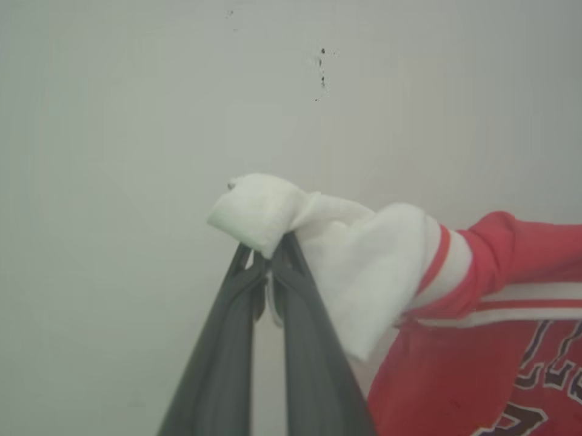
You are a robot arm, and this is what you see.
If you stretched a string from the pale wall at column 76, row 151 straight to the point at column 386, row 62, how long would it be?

35.1 cm.

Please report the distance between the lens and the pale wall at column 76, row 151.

30.3 cm.

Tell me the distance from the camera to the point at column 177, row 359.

34.4 cm.

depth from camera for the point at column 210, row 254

32.4 cm.

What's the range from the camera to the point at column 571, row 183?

36.8 cm.

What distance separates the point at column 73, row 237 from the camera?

30.4 cm.

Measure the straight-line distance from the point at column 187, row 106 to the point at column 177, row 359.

29.0 cm.

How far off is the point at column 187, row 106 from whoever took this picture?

31.9 cm.

